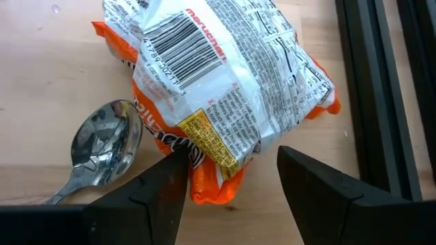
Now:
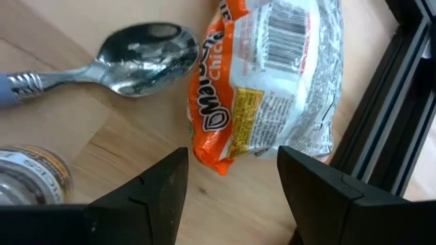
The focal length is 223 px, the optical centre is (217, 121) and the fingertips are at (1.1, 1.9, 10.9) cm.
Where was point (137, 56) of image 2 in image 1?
[91, 154]
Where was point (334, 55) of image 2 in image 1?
[248, 12]
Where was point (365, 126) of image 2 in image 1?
[350, 30]
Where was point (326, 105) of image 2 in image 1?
[280, 58]
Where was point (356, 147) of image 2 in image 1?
[357, 55]
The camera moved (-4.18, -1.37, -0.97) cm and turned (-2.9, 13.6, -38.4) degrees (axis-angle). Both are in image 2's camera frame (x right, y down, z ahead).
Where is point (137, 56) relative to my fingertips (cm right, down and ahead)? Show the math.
Same point in image 1: (91, 154)
Lens distortion: small
Corrected for the turn = (91, 154) rotated by (2.9, -13.6, 38.4) degrees = (24, 27)
Parallax in x = 24 - 137 = -113 px
Pixels from centre = 24 - 217 = -193 px
Depth = (focal length · move right - pixels from centre · move ahead) / parallax = (223 · (-4.18) - (-193) · (-0.97)) / (-113) = (-932.14 - 187.21) / (-113) = -1119.35 / (-113) = 9.9 cm
Right of the camera = (x - centre x) · depth / focal length = (137 - 217) · 9.9 / 223 = -3.6 cm
Down from the camera = (y - centre y) · depth / focal length = (56 - 121) · 9.9 / 223 = -2.9 cm
From the fingertips = (right, down, depth) - fingertips = (-3.6, -2.9, 9.9) - (1.1, 1.9, 10.9) = (-4.7, -4.8, -1.0) cm
Between the fingers? no
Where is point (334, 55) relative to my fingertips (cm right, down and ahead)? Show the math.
Same point in image 1: (248, 12)
Lens distortion: small
Corrected for the turn = (248, 12) rotated by (2.9, -13.6, 38.4) degrees = (262, 29)
Parallax in x = 262 - 334 = -72 px
Pixels from centre = 262 - 217 = 45 px
Depth = (focal length · move right - pixels from centre · move ahead) / parallax = (223 · (-4.18) - 45 · (-0.97)) / (-72) = (-932.14 - (-43.65)) / (-72) = -888.49 / (-72) = 12.3 cm
Right of the camera ≈ 6.6 cm
Down from the camera ≈ -3.7 cm
From the fingertips = (right, down, depth) - fingertips = (6.6, -3.7, 12.3) - (1.1, 1.9, 10.9) = (5.5, -5.6, 1.4) cm
Between the fingers? no
